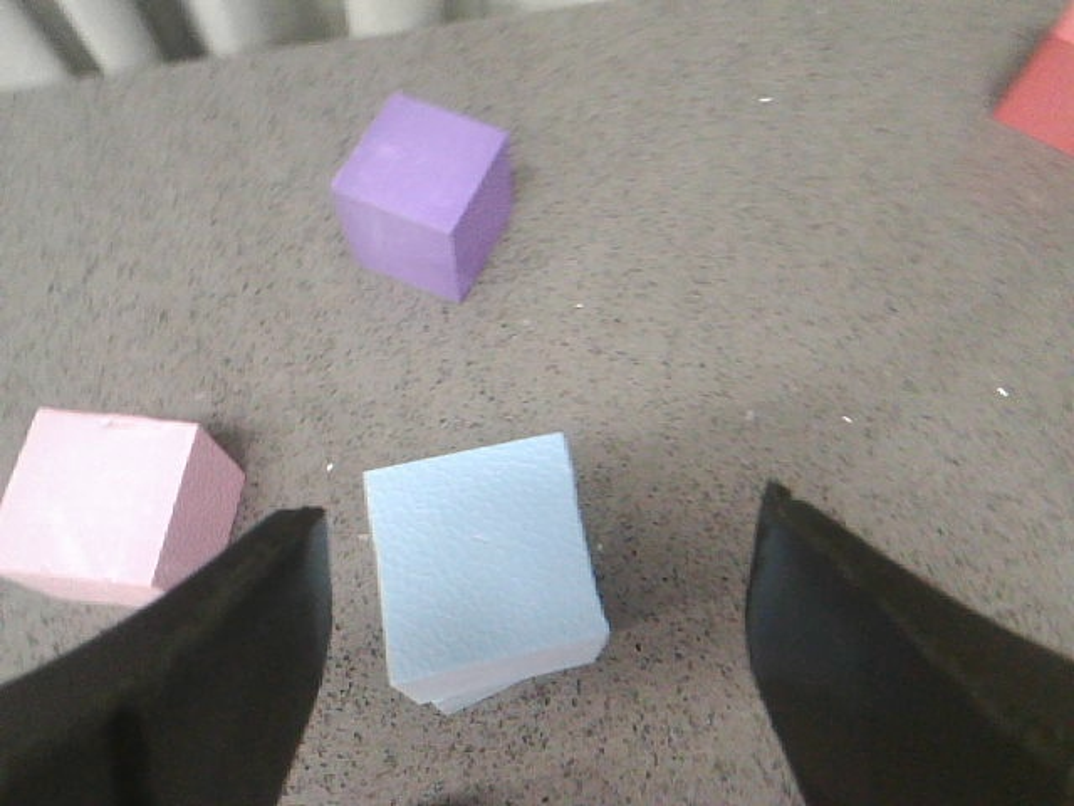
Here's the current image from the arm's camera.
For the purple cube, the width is 8.4 cm.
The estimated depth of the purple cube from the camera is 35.5 cm.
